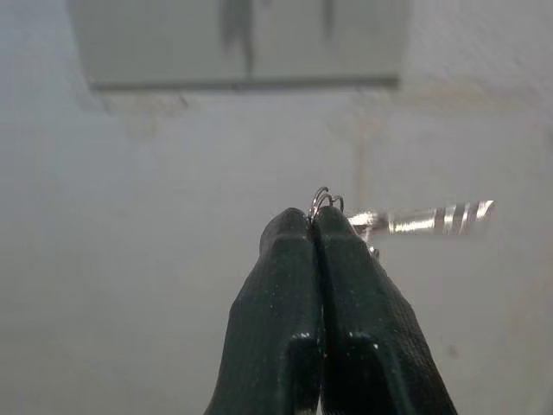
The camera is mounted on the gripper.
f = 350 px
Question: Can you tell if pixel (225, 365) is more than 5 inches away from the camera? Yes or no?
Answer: No.

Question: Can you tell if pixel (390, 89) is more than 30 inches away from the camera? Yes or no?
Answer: No.

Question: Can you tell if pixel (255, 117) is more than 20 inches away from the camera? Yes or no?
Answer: No.

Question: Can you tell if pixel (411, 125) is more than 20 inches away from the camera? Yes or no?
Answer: No.

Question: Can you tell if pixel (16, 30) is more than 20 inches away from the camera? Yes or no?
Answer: No.

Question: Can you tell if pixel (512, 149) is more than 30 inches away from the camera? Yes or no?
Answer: No.

